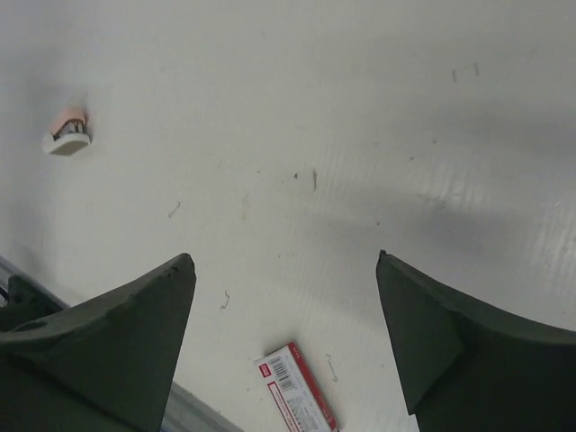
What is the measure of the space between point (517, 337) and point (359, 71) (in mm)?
214

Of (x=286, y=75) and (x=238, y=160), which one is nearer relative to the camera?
(x=286, y=75)

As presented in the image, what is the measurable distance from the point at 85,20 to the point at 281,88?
0.967 ft

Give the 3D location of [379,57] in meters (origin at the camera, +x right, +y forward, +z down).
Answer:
(0.060, 0.231, -0.107)

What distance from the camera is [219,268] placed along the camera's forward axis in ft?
1.035

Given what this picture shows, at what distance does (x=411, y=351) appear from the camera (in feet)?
0.357

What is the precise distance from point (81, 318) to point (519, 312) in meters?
0.217

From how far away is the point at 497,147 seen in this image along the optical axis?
199 mm

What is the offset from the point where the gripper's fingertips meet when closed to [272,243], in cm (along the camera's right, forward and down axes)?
(-1.2, 13.4, 0.3)

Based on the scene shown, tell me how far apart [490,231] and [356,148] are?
9.9 centimetres

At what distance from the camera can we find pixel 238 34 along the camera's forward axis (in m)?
0.290

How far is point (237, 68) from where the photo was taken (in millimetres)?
292

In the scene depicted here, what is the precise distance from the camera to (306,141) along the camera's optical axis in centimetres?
26.2

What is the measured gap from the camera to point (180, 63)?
1.071 feet

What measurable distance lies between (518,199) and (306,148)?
14.1 cm

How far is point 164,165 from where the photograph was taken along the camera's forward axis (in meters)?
0.346

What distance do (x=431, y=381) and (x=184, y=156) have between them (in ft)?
0.961

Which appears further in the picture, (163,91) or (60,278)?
(60,278)

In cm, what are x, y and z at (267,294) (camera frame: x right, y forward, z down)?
(-1.8, 28.9, 6.3)

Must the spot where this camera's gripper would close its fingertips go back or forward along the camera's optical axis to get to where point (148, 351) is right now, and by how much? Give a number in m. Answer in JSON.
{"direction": "back", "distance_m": 0.051}

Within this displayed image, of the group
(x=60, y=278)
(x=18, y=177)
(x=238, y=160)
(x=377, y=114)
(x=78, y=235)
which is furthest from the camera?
(x=18, y=177)

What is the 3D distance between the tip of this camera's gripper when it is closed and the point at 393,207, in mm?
111

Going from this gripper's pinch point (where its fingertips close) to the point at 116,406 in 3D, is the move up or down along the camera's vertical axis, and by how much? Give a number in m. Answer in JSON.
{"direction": "down", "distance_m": 0.026}

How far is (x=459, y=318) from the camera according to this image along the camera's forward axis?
8.0 cm

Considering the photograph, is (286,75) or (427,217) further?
(286,75)

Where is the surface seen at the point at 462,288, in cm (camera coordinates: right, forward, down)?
(10.6, 21.3, 4.3)

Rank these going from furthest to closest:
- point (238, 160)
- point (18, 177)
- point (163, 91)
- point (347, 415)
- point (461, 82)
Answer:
point (18, 177) → point (163, 91) → point (238, 160) → point (347, 415) → point (461, 82)
